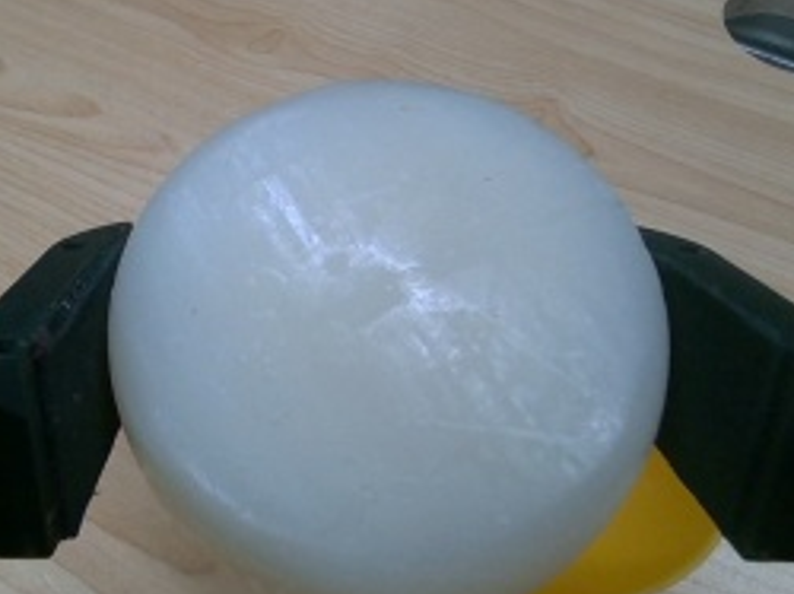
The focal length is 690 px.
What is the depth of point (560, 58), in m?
0.25
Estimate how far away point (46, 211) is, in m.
0.23
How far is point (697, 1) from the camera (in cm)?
25.8
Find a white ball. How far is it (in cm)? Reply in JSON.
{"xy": [392, 357], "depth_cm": 7.0}
